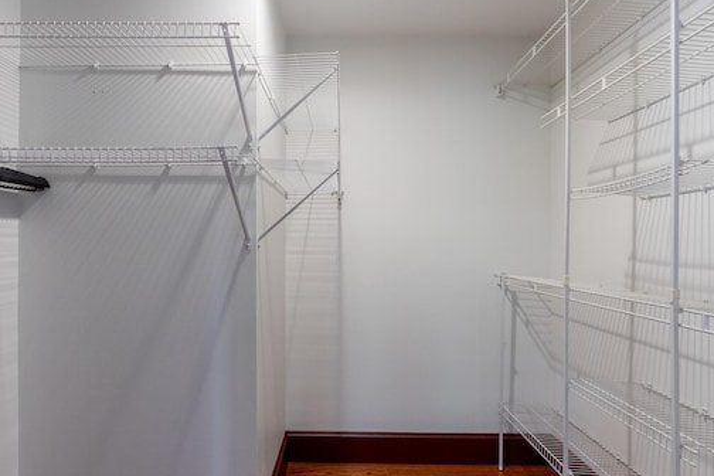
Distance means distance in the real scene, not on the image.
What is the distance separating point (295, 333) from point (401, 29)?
169 cm

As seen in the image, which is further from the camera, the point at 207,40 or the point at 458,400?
the point at 458,400

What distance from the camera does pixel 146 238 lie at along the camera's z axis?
1562 millimetres

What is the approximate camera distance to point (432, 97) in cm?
245

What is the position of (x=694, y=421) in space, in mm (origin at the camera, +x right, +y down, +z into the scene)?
(1058, 576, 1461)

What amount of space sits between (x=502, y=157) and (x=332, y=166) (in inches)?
45.3

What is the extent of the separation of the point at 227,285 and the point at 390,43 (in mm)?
1624

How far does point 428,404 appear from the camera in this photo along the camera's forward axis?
7.91 ft

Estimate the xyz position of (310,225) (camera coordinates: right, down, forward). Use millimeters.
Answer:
(-250, -65, 2424)

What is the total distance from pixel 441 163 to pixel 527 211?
53cm

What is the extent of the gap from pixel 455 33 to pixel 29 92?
77.7 inches

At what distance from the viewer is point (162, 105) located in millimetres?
1568

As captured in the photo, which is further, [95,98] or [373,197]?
[373,197]

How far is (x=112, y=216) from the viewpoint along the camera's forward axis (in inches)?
61.4

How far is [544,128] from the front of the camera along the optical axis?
2477 mm

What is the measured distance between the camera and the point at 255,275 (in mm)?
1582

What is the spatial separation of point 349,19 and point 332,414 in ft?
6.68

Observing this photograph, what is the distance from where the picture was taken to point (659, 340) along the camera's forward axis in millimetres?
1653

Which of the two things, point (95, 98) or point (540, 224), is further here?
point (540, 224)

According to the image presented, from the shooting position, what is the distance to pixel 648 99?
1.74 meters

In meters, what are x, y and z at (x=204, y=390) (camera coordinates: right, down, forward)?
(-0.54, 0.53, 1.57)
